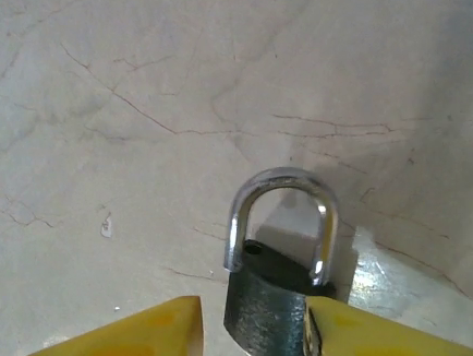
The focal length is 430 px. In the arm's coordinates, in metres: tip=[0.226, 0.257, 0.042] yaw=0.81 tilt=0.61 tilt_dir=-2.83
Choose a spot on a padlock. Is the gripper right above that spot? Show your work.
Padlock: pixel (267, 325)
Going straight down, the gripper lands at: (282, 291)
Error right in the image ~ -0.004 m
Error up in the image ~ -0.011 m
Image right, in the arm's axes = (cos(yaw), sin(yaw)) = (cos(0.81), sin(0.81)) = (0.689, 0.724)
Image up, in the arm's axes = (-sin(yaw), cos(yaw)) = (-0.724, 0.689)
Move = error right * image right + error up * image up = -0.004 * (0.689, 0.724) + (-0.011) * (-0.724, 0.689) = (0.005, -0.010) m
Goal = tip + move = (0.226, 0.257) + (0.005, -0.010) = (0.231, 0.247) m
Distance to move = sqrt(0.005**2 + (-0.010)**2) = 0.011 m
Lined up (within 0.02 m)? 0.011 < 0.02, so yes
